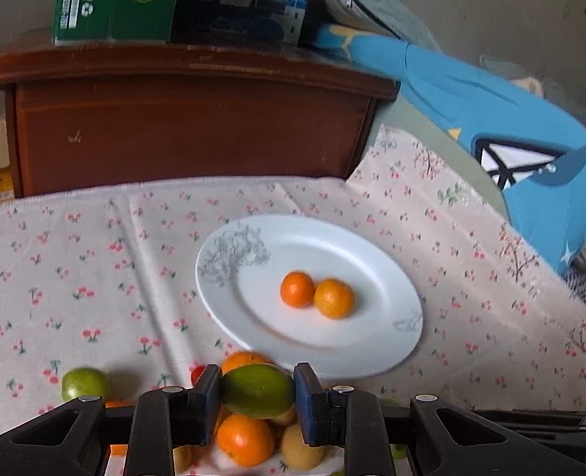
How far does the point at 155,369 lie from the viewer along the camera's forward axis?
0.772 feet

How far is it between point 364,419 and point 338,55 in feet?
2.04

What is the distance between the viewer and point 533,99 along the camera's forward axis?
13.45 inches

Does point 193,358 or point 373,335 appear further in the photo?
point 373,335

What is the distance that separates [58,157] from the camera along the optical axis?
34.2cm

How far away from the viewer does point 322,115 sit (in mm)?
482

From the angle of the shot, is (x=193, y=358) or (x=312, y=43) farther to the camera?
(x=312, y=43)

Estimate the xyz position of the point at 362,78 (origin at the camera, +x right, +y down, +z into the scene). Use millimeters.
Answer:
(91, -205, 455)

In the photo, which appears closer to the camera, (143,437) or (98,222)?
(143,437)

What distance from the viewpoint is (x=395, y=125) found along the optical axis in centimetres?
50.8

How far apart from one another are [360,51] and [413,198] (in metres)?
0.26

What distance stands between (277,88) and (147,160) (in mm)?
170

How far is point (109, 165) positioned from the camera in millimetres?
380

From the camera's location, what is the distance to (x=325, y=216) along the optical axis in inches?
18.41

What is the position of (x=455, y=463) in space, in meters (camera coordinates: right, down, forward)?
(0.033, 0.043, 0.061)

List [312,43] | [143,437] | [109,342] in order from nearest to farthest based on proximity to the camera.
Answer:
[143,437], [109,342], [312,43]

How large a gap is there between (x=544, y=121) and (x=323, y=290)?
299 millimetres

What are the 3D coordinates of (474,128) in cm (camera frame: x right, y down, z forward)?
(21.3, -13.2, 40.1)

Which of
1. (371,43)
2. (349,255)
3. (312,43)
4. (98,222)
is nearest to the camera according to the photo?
(98,222)

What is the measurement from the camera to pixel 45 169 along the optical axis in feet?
1.11

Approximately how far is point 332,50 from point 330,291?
472 millimetres

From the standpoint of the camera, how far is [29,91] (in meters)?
0.29

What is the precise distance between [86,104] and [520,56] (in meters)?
1.37
